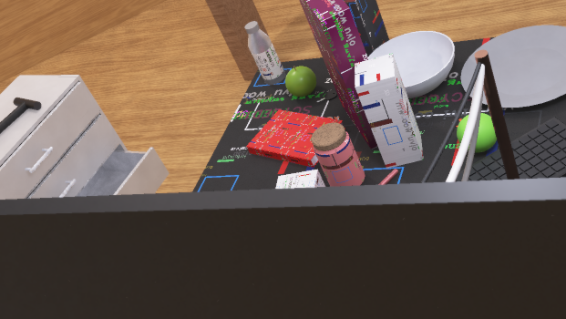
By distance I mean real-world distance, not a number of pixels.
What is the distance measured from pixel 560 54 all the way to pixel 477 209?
1140 mm

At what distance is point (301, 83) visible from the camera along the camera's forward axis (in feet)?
5.799

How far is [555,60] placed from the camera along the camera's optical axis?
157.9cm

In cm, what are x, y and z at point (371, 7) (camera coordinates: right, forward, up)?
(18.5, 172.6, 31.7)

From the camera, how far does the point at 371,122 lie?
1462 millimetres

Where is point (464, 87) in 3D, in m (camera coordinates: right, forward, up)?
(0.352, 1.596, 0.141)

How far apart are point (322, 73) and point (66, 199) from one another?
118.0 cm

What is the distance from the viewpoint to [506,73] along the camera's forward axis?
1605mm

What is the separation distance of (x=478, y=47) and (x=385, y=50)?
192 millimetres

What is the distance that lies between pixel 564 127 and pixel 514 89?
0.546 ft

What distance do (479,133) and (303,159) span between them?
358 millimetres

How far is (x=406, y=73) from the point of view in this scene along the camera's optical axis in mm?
1726

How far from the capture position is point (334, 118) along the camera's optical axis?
1.707 m

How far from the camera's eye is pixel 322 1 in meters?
1.463

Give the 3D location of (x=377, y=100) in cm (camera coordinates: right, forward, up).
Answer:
(16.5, 143.1, 10.2)

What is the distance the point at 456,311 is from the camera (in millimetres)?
637

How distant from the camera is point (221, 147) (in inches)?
70.10
